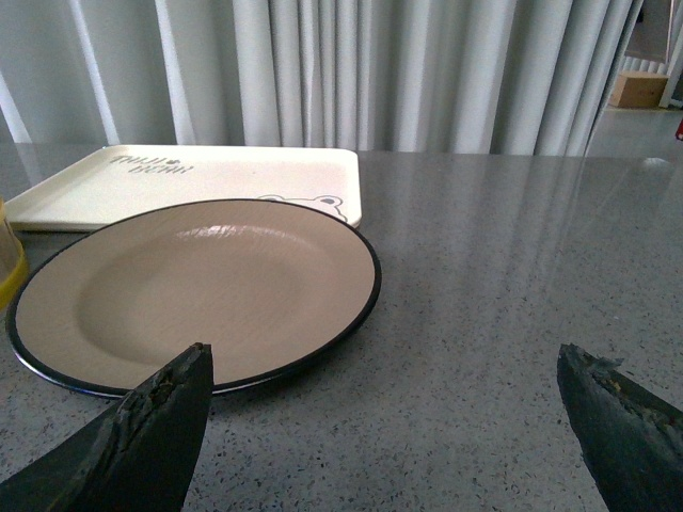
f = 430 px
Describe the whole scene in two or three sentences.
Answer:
A round, pinkish-beige dish with a dark rim sits on a grey speckled surface, with a cream rectangular tray behind it. Pale curtains hang across the background, and part of a yellow-edged object shows at the left. Two dark gripper fingers reach in from the bottom of the view.
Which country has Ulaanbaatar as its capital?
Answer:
Ulaanbaatar is the capital of Mongolia.
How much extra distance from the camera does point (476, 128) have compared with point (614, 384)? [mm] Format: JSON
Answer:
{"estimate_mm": 613}
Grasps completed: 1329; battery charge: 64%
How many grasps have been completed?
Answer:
1329 grasps have been completed.
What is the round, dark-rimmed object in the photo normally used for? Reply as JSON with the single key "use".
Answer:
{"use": "serving or holding food"}
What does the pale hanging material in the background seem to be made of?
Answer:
It seems to be made of fabric.
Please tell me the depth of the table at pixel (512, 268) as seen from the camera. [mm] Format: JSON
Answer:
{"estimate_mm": 384}
